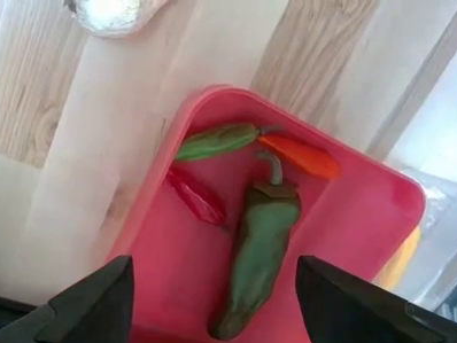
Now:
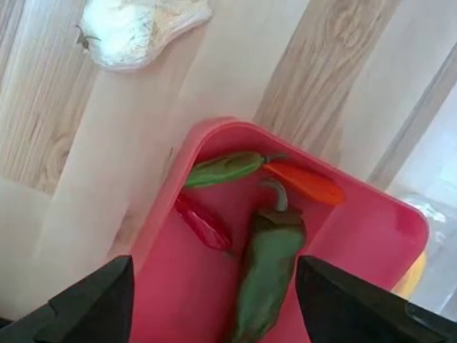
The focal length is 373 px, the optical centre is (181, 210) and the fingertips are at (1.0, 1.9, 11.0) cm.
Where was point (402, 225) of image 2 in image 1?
[398, 197]
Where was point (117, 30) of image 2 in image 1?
out of view
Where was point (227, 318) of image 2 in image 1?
[222, 293]
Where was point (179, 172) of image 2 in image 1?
[171, 144]
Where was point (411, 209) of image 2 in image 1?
[408, 180]
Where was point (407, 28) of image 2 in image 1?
out of view
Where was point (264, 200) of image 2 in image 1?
[259, 172]
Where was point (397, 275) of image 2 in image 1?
[392, 249]
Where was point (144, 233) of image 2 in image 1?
[136, 207]
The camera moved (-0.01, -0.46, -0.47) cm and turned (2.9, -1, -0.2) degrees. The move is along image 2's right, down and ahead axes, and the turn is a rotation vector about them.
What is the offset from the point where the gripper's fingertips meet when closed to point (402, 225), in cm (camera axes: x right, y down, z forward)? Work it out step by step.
Match in image 1: (398, 197)
Lens distortion: small
With the camera's turn undone = (398, 197) rotated by (-2.9, 1, 0.2) degrees = (407, 217)
Shift in y = 217 - 225 = -8 px, too small to triangulate
Depth ≈ 19.0 cm
Right of the camera = (x - centre x) × depth / focal length = (402 - 181) × 19.0 / 373 = 11.3 cm
Down from the camera = (y - centre y) × depth / focal length = (225 - 210) × 19.0 / 373 = 0.8 cm
Offset = (right, down, depth) - fingertips = (11.3, 0.8, 19.0) - (1.0, 1.9, 11.0) = (10.3, -1.1, 8.0) cm
Between the fingers? no
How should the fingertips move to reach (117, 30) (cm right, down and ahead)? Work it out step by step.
Match in image 1: out of view, so can't triangulate
Depth ≈ 15.9 cm
Right of the camera = (x - centre x) × depth / focal length = (117 - 181) × 15.9 / 373 = -2.7 cm
Down from the camera = (y - centre y) × depth / focal length = (30 - 210) × 15.9 / 373 = -7.7 cm
Offset = (right, down, depth) - fingertips = (-2.7, -7.7, 15.9) - (1.0, 1.9, 11.0) = (-3.7, -9.6, 4.9) cm
Between the fingers? no
